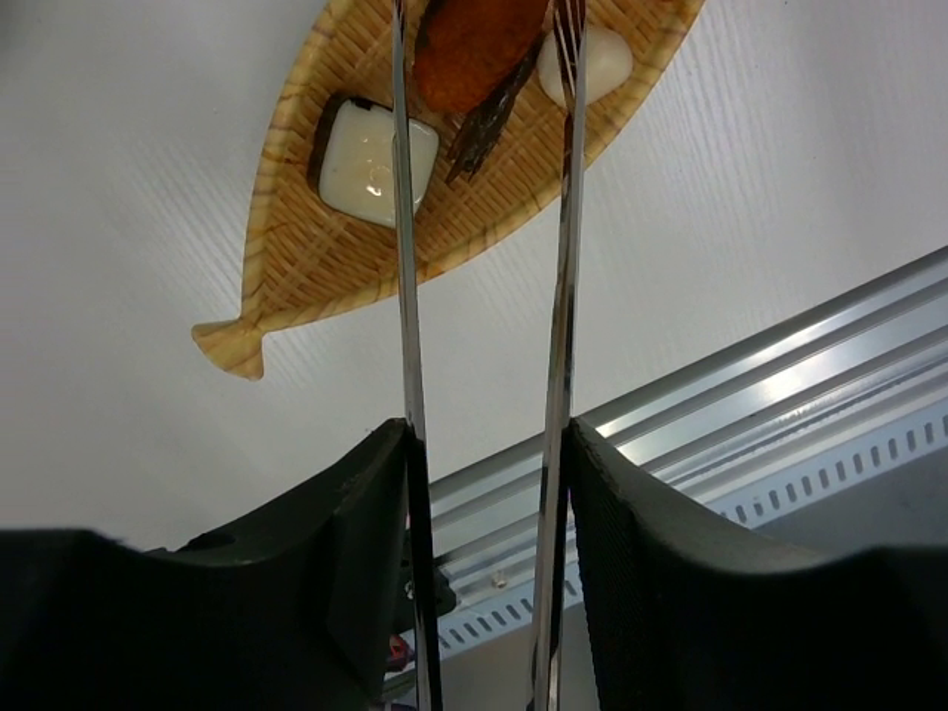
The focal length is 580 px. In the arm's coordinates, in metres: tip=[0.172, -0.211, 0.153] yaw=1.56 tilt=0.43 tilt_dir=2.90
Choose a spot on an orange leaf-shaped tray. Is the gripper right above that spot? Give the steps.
Orange leaf-shaped tray: pixel (302, 259)
Going straight down, the gripper lands at: (457, 264)
Gap right in the image: about -0.066 m
Gap up in the image: about 0.014 m
Image right, in the arm's axes = (cos(yaw), sin(yaw)) = (cos(1.56), sin(1.56)) = (0.011, 1.000)
Image up, in the arm's axes = (-sin(yaw), cos(yaw)) = (-1.000, 0.011)
Move = gap right * image right + gap up * image up = -0.066 * (0.011, 1.000) + 0.014 * (-1.000, 0.011) = (-0.015, -0.066) m
Target = tip + move = (0.172, -0.211) + (-0.015, -0.066) = (0.157, -0.277) m
Length of the move = sqrt((-0.015)^2 + (-0.066)^2) = 0.068 m
Lined up (within 0.02 m)? 0.068 >= 0.02, so no
